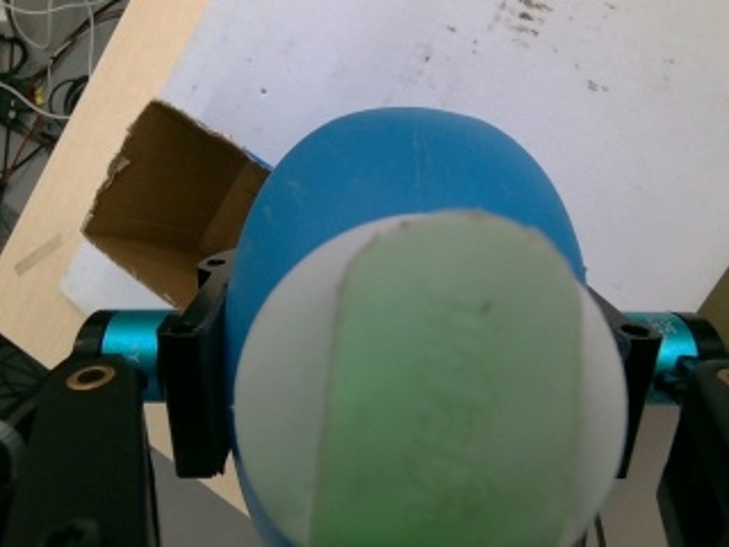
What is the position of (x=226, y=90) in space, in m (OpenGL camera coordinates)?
(-0.129, 0.171, -0.454)

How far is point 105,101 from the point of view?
1.601 feet

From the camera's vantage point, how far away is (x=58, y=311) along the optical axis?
19.79 inches

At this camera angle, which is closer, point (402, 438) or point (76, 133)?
point (402, 438)

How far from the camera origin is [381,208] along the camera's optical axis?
3.01 inches

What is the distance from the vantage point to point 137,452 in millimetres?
59

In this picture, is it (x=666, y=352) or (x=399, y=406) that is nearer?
(x=399, y=406)

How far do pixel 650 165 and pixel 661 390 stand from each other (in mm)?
377

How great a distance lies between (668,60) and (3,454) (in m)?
0.49

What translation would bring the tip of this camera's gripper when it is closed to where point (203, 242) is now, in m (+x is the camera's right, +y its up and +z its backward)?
(-0.154, 0.036, -0.339)

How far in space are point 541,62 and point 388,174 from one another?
0.40 metres

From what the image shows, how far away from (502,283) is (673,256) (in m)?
0.41

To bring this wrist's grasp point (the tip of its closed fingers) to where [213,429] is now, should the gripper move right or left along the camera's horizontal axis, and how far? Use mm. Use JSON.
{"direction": "left", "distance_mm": 31}

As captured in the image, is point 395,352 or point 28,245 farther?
point 28,245

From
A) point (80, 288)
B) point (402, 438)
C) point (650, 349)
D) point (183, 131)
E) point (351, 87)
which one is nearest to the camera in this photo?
point (402, 438)

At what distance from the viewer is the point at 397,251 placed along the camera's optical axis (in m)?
0.06

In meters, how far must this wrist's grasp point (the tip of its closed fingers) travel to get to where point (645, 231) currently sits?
0.37

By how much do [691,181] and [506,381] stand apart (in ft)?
1.40

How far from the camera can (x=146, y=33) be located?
1.571 feet

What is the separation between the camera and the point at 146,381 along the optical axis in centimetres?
8.3

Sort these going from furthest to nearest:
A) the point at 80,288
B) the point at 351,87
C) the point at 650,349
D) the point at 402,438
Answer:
the point at 80,288 > the point at 351,87 > the point at 650,349 > the point at 402,438

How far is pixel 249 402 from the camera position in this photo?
0.216ft

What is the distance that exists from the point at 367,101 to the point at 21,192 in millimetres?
1208

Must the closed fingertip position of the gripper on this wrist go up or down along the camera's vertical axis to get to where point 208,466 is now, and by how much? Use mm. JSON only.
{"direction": "down", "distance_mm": 27}

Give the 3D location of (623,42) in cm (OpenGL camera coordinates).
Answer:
(20.8, 18.7, -40.7)

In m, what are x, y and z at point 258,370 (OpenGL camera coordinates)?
(-0.014, -0.013, -0.066)

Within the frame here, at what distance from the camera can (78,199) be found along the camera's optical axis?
19.51 inches
